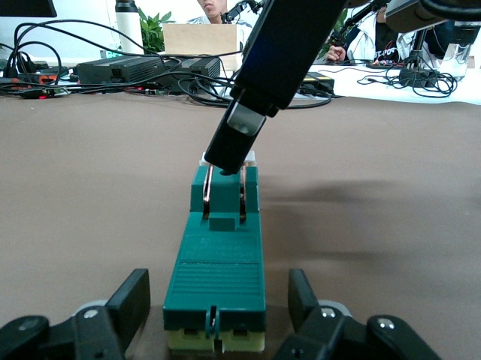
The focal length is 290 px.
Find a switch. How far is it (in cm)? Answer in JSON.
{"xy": [218, 262], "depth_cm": 14.3}
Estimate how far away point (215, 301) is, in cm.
12.3
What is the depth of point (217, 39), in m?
1.008
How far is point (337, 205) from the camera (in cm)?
24.3
